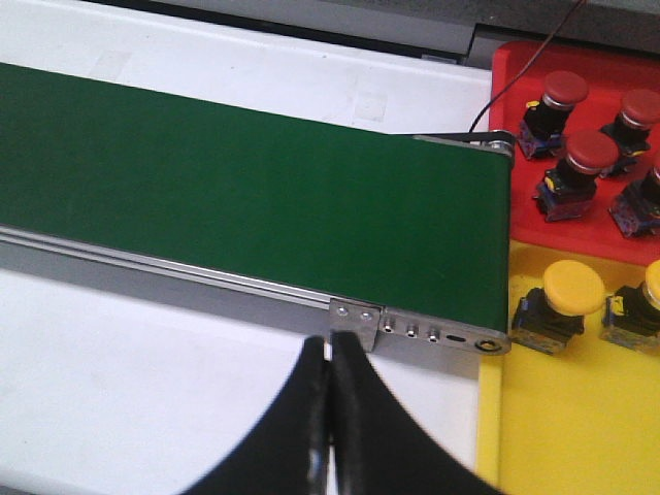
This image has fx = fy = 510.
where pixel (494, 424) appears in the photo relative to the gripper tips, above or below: below
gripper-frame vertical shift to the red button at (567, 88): up 3.7cm
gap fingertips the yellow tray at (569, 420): 29.6cm
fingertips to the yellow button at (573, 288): 25.0cm
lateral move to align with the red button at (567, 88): right 19.3cm
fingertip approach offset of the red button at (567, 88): 34.2cm
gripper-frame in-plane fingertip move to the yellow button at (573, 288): right 14.9cm, down 7.1cm
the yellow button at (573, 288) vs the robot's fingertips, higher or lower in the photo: higher
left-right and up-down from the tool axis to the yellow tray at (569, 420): right 16.0cm, down 16.8cm
